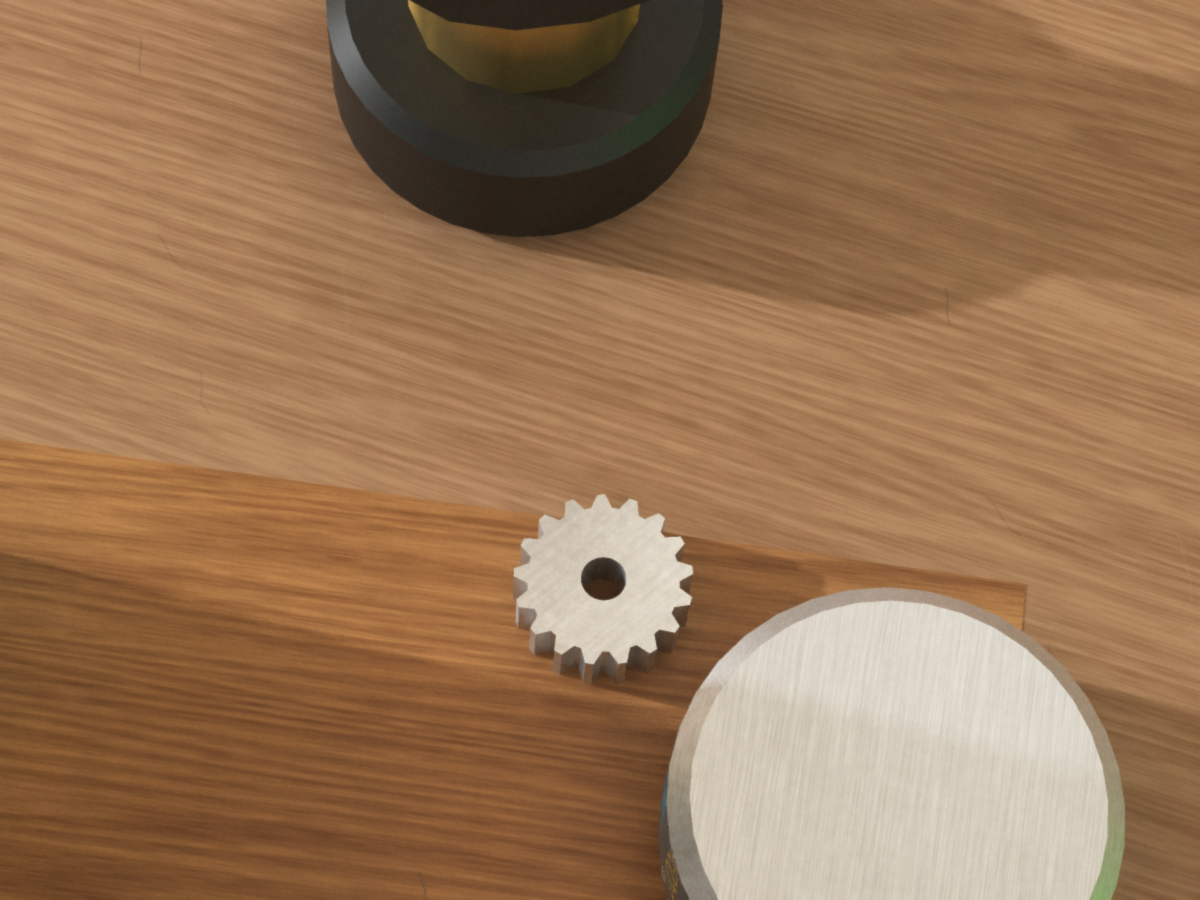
- the gear seen at x=612, y=559 camera distance: 554 millimeters
- camera depth of the surface at x=319, y=80: 607 millimeters
- the surface at x=319, y=80 / the surface at x=496, y=64 distance: 62 millimeters
